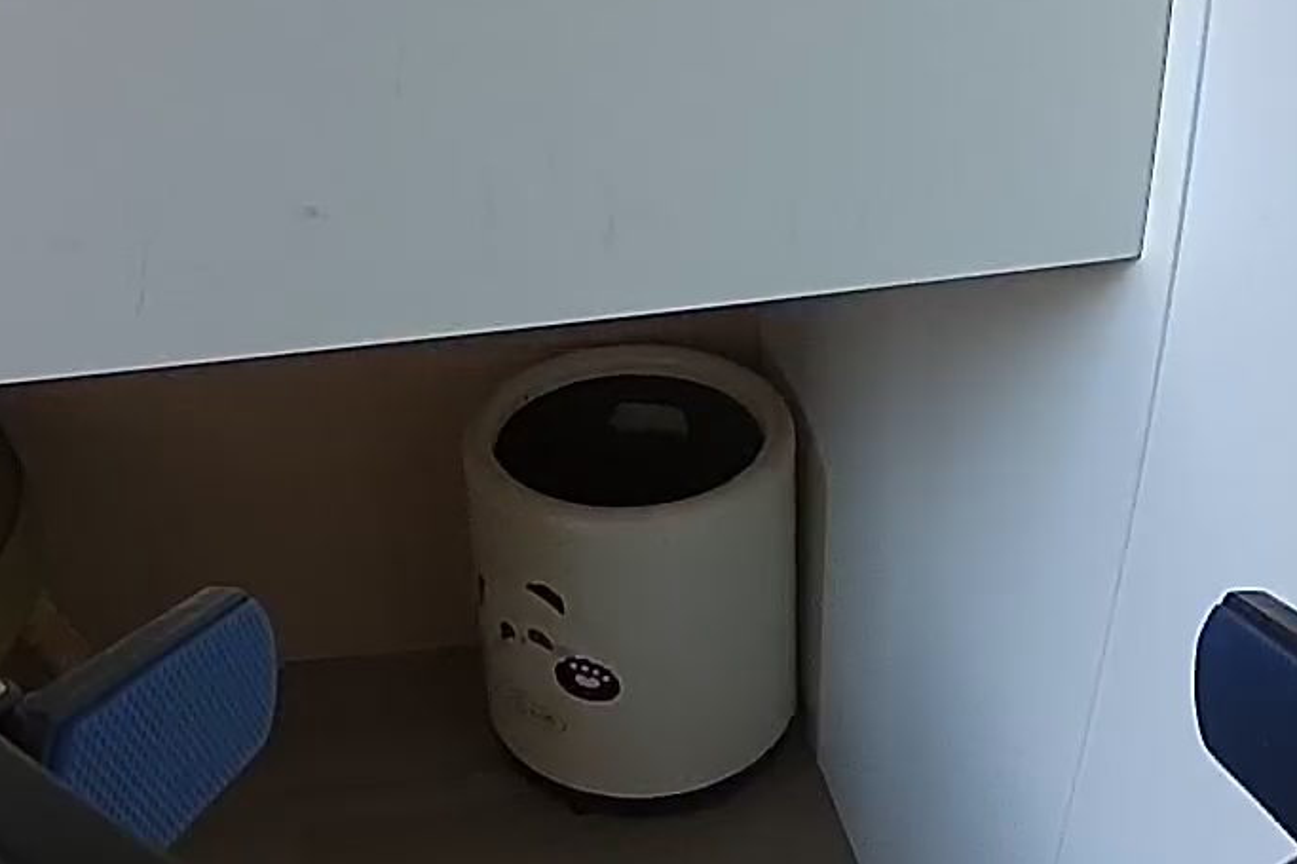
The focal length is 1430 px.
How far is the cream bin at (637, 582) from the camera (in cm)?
97.1
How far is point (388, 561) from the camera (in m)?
1.135
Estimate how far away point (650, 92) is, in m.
0.422
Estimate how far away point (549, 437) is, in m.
1.007
